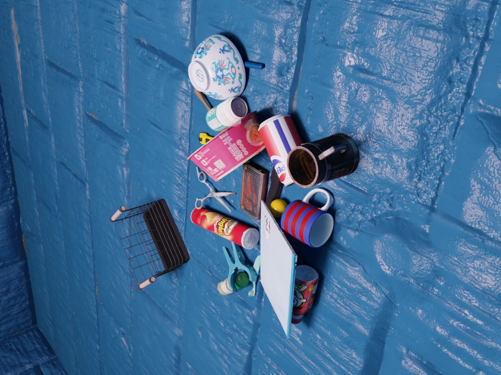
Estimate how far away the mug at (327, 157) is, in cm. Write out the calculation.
Edge pixels: (288, 170), (357, 148)
True span across the line of sight ≈ 12.8 cm
Span in the image = √((357 − 288)² + (170 − 148)²) = 72 px
Focal length ≈ 480 px
Distance from the camera = focal length × true span ÷ span in the image = 480 × 12.8 ÷ 72 = 85.3 cm
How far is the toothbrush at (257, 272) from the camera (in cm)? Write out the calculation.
Edge pixels: (258, 255), (251, 296)
True span across the line of sight ≈ 10.1 cm
Span in the image = √((258 − 251)² + (296 − 255)²) = 42 px
Distance from the camera = focal length × true span ÷ span in the image = 480 × 10.1 ÷ 42 = 115.4 cm
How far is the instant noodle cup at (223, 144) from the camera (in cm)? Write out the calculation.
Edge pixels: (188, 159), (255, 113)
True span across the line of sight ≈ 17.1 cm
Span in the image = √((255 − 188)² + (159 − 113)²) = 81 px
Distance from the camera = focal length × true span ÷ span in the image = 480 × 17.1 ÷ 81 = 101.3 cm
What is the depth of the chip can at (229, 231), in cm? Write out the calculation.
Edge pixels: (191, 213), (258, 242)
True span across the line of sight ≈ 18.4 cm
Span in the image = √((258 − 191)² + (242 − 213)²) = 73 px
Distance from the camera = focal length × true span ÷ span in the image = 480 × 18.4 ÷ 73 = 121.0 cm
